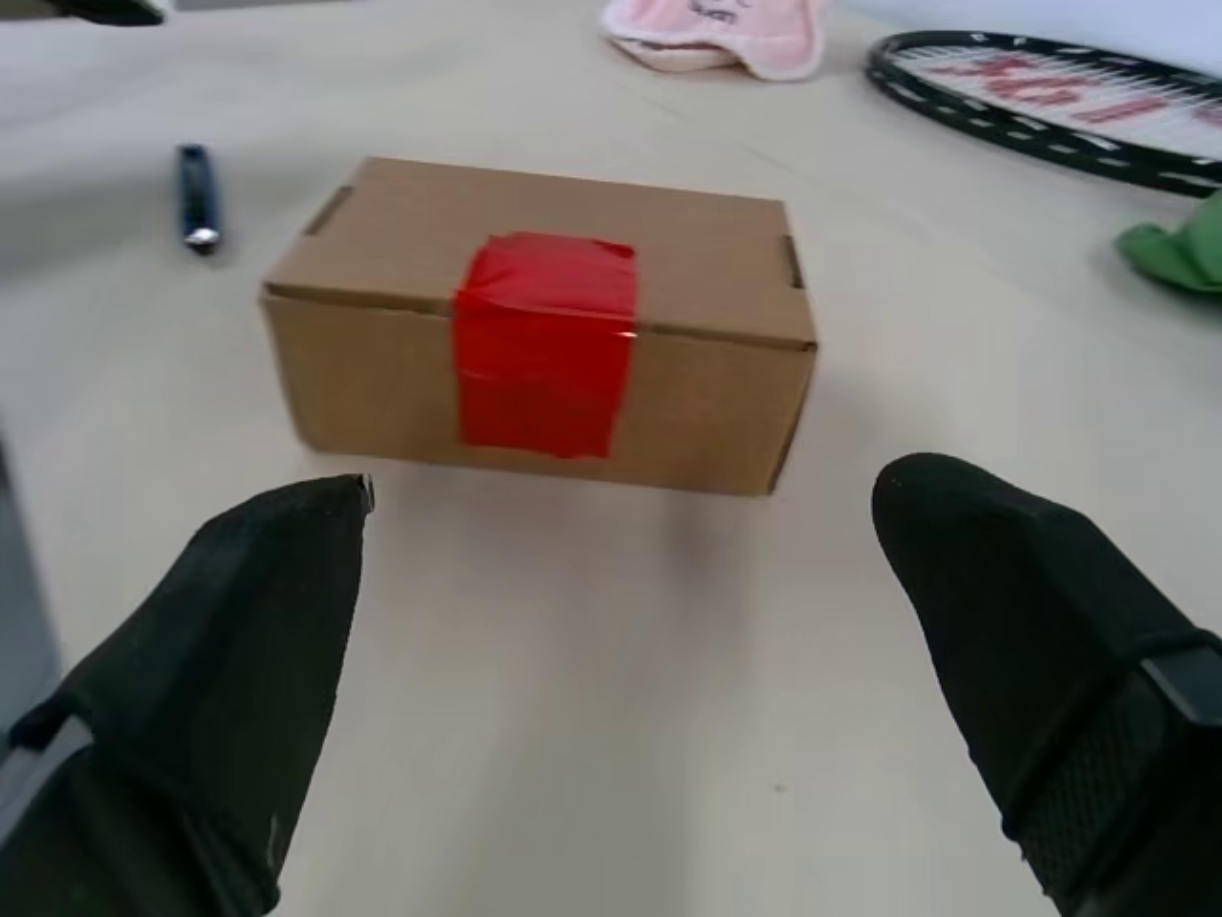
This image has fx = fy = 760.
Query: To centre the box at (358,304) in the photo, should the camera be panned right or left?
Result: left
Query: Would you need to subtract from the box at (358,304)'s x-coordinate to reach the centre's x?
Result: no
